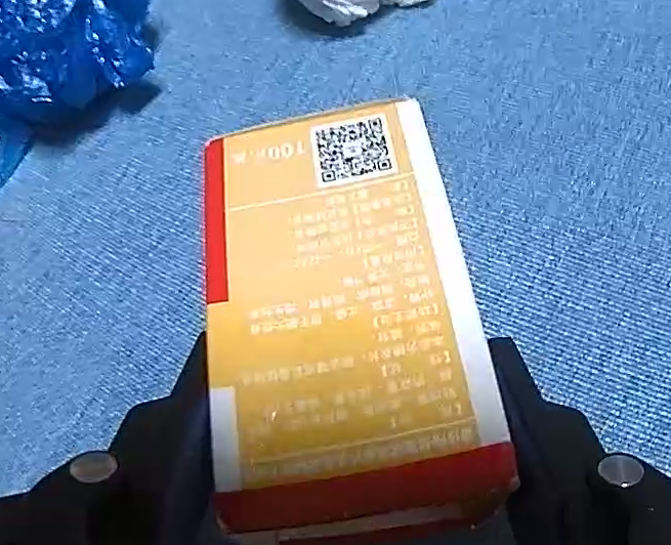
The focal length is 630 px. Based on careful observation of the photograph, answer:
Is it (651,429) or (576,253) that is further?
(576,253)

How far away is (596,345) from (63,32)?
0.188 metres

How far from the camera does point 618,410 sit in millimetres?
130

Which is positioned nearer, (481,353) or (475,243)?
(481,353)

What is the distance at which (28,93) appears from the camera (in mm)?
195

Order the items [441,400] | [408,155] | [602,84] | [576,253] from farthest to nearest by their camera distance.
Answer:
[602,84] > [576,253] > [408,155] > [441,400]

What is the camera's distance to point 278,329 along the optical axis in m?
0.101

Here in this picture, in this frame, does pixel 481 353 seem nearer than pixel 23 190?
Yes

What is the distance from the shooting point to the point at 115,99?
23.0cm

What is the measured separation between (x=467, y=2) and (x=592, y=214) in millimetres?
95

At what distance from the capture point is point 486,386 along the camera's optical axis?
93 millimetres

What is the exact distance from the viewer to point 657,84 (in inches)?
6.49

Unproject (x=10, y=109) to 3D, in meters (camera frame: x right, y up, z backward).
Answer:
(-0.120, 0.056, -0.203)

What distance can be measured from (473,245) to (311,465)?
0.087m

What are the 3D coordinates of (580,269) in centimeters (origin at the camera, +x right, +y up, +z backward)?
(6.0, -0.1, -14.8)

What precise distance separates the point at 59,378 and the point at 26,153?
10.5 cm

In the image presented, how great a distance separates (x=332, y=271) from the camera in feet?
0.347

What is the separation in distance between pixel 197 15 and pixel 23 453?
0.181 meters

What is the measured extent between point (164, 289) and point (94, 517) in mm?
114

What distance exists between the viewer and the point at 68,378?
17.7 centimetres

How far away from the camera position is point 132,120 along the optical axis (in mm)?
221

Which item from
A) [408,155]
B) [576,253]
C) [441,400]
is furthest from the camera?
[576,253]

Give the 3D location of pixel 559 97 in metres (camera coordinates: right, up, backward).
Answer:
(0.067, 0.050, -0.173)
